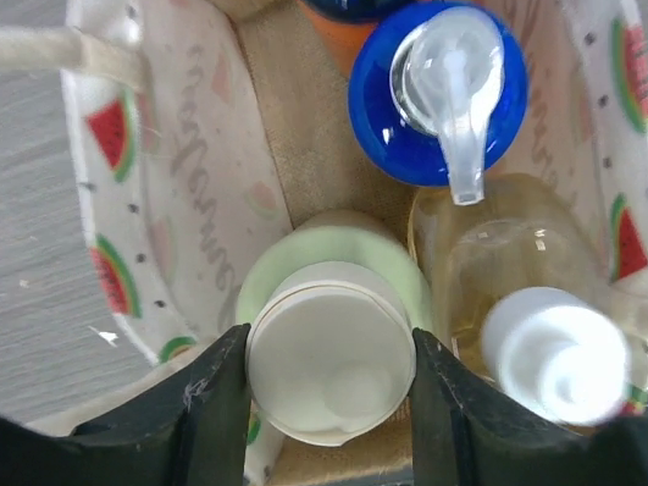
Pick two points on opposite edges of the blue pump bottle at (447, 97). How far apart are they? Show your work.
Real size ≈ 5.2 cm
Edge pixels: (360, 54), (516, 132)
Size in pixels = √((516 − 360)² + (132 − 54)²) = 174 px
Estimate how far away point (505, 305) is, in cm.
12.4
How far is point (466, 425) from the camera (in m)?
0.078
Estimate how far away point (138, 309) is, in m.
0.173
